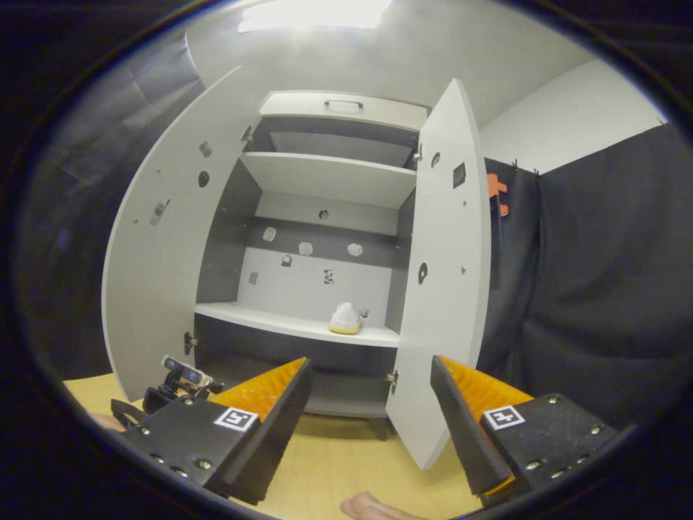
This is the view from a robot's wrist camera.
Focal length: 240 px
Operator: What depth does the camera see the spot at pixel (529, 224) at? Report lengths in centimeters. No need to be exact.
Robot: ~92 cm
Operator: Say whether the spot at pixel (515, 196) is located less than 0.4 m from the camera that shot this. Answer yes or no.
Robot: No
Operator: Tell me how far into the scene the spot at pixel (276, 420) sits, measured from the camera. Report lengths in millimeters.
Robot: ~73 mm
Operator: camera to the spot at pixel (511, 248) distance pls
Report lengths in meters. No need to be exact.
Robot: ~0.93 m
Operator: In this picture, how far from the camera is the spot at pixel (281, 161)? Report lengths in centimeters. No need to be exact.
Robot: ~57 cm
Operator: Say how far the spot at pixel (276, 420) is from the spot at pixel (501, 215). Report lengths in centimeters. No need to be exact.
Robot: ~124 cm
